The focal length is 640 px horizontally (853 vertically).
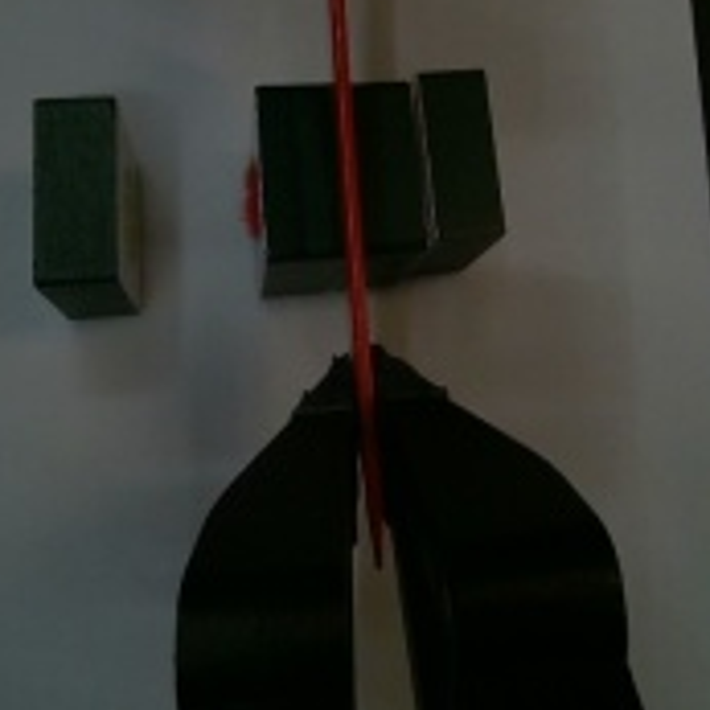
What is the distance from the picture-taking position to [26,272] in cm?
17.4

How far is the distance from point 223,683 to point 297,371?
0.364ft

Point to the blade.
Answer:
(342, 18)

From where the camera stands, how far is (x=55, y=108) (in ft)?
0.47

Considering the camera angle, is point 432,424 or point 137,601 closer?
point 432,424

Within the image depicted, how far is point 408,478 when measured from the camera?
98 millimetres

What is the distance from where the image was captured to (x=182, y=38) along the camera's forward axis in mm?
188

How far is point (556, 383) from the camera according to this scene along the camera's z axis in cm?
19.1

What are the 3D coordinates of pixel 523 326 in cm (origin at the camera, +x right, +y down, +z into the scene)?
(5.1, -0.7, 19.1)

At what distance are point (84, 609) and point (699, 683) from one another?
17.1cm

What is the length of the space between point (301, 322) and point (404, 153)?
4.9cm

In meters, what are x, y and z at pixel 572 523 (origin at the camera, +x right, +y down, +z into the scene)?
(0.027, 0.015, 0.079)

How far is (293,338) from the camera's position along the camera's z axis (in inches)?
7.15

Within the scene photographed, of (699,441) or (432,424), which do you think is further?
(699,441)

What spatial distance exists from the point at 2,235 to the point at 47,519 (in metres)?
0.06

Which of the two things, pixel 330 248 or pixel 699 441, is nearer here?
pixel 330 248

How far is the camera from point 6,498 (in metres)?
0.17

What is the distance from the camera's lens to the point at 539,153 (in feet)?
0.65
